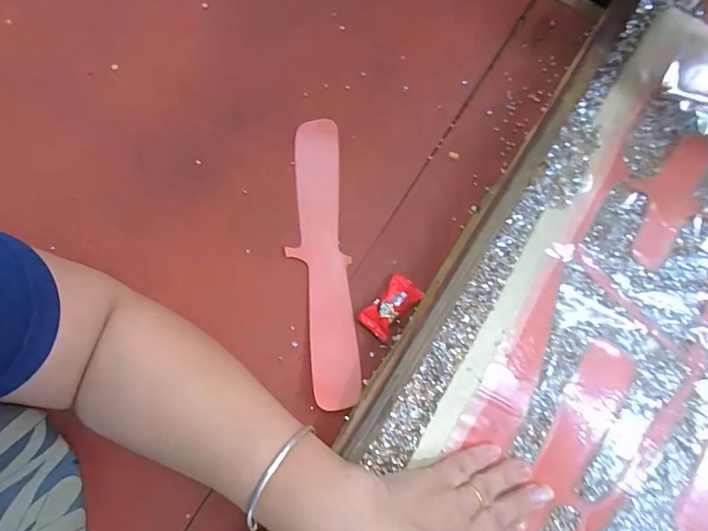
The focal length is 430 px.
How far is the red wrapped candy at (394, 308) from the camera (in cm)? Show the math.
Edge pixels: (412, 282), (369, 332)
True span: about 5.0 cm
Span in the image = sqrt((412 - 369)^2 + (332 - 282)^2) = 66 px
Distance from the camera = focal length * true span / span in the image = 430 * 5.0 / 66 = 32.6 cm
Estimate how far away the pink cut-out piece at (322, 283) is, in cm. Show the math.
Edge pixels: (304, 124), (332, 412)
True span: about 23.2 cm
Span in the image = sqrt((332 - 304)^2 + (412 - 124)^2) = 289 px
Distance from the camera = focal length * true span / span in the image = 430 * 23.2 / 289 = 34.5 cm
